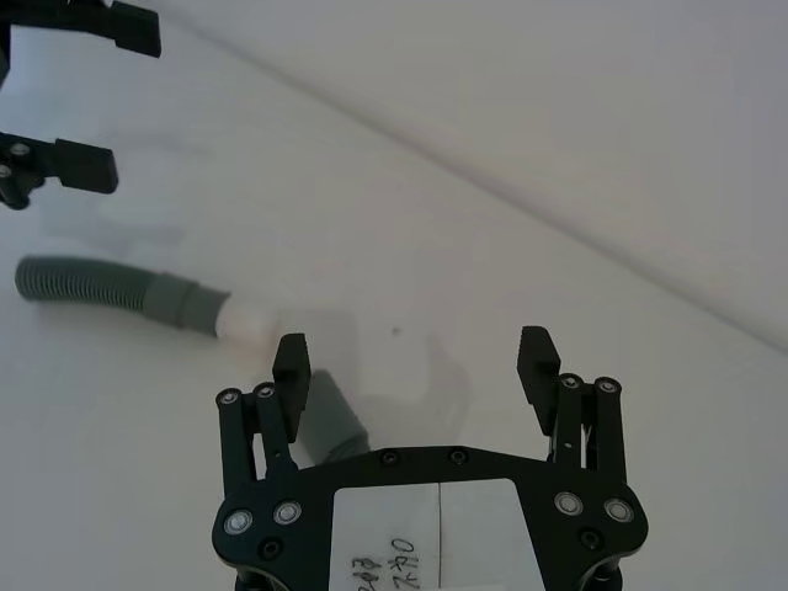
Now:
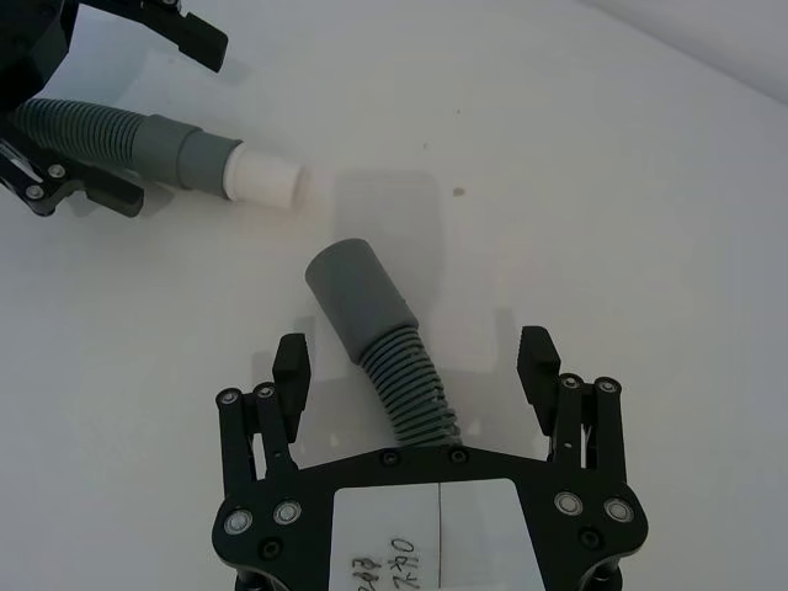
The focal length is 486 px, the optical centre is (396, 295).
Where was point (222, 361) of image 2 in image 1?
[203, 493]
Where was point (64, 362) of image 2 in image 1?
[59, 499]
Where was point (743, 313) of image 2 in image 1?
hidden
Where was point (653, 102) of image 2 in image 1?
[531, 288]
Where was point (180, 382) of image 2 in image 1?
[166, 513]
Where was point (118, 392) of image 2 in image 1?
[109, 524]
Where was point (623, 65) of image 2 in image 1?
[508, 261]
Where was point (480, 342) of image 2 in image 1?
hidden
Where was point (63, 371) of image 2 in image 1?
[58, 507]
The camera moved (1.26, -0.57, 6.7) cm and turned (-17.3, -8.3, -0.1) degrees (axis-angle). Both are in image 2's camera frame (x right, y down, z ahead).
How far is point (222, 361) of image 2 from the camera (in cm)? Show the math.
Match in image 1: (203, 493)
Lens distortion: small
With the camera's turn undone = (203, 493) rotated by (17.3, 8.3, 0.1) degrees = (291, 331)
Disparity in x = 291 − 222 = 69 px
Pixels from centre = 291 − 396 = -105 px
Depth = (focal length × move right − pixels from centre × move ahead) / disparity = (486 × 1.26 − (-105) × 6.7) / 69 = (612.36 − (-703.5)) / 69 = 1315.86 / 69 = 19.1 cm
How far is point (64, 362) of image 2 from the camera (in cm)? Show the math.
Match in image 1: (59, 499)
Lens distortion: small
With the camera's turn undone = (59, 499) rotated by (17.3, 8.3, 0.1) degrees = (173, 332)
Disparity in x = 173 − 64 = 109 px
Pixels from centre = 173 − 396 = -223 px
Depth = (focal length × move right − pixels from centre × move ahead) / disparity = (486 × 1.26 − (-223) × 6.7) / 109 = (612.36 − (-1494.1)) / 109 = 2106.46 / 109 = 19.3 cm
